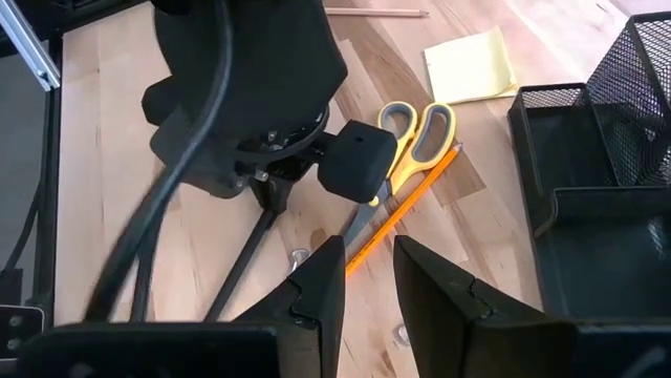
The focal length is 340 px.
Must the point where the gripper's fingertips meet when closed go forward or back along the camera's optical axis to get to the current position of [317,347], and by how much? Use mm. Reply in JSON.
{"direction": "back", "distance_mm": 54}

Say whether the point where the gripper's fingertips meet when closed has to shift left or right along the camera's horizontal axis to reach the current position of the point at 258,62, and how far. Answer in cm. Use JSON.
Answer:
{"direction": "left", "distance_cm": 4.6}

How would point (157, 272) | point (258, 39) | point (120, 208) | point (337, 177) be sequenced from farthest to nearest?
point (120, 208)
point (157, 272)
point (337, 177)
point (258, 39)

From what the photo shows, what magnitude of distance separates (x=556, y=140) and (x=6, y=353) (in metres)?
0.473

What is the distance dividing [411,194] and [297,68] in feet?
0.582

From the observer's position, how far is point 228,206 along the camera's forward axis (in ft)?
1.053

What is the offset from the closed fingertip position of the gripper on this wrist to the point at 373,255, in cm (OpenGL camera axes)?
(1.6, -3.6, -17.1)

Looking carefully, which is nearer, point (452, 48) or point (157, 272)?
point (157, 272)

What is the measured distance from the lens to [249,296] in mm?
282

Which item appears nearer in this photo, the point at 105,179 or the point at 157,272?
the point at 157,272

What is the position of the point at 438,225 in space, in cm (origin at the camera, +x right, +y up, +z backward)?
(8.1, -3.0, -28.3)

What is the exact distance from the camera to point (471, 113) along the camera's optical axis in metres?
0.323

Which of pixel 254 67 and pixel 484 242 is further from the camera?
pixel 484 242

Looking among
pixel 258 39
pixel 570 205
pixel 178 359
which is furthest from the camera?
pixel 570 205

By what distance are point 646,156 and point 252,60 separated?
24.6 centimetres

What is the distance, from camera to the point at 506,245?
0.880 feet

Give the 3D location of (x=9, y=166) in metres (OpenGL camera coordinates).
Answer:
(-0.381, 0.026, -0.387)

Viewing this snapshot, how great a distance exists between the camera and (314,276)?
7.5 cm

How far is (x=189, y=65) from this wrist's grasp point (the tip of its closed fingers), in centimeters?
11.5

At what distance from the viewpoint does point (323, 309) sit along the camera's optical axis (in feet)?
0.203

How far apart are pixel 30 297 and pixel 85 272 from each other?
5.0 centimetres

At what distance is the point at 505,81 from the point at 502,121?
41 millimetres

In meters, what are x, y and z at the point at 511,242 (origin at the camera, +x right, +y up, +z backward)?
(0.134, -0.042, -0.269)

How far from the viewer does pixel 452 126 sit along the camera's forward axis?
1.008ft

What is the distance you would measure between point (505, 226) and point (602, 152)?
0.302ft

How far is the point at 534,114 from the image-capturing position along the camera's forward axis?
1.009ft

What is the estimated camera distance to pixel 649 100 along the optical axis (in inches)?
8.17
